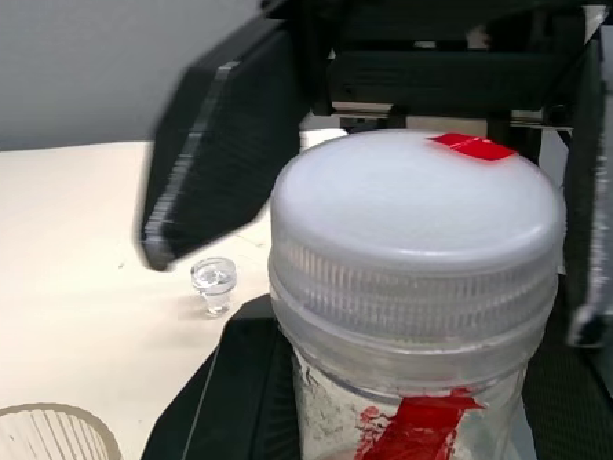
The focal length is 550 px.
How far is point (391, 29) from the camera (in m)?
0.11
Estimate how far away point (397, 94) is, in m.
0.12
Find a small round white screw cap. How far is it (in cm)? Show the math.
Position in the image: (415, 223)
Edge pixels: (270, 255), (558, 262)
Span in pixels = sqrt((558 - 270)^2 + (262 - 255)^2) = 288 px
Physical span: about 3.3 cm
Depth = focal length * physical span / span in pixels = 550 * 3.3 / 288 = 6.3 cm
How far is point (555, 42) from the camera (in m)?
0.10
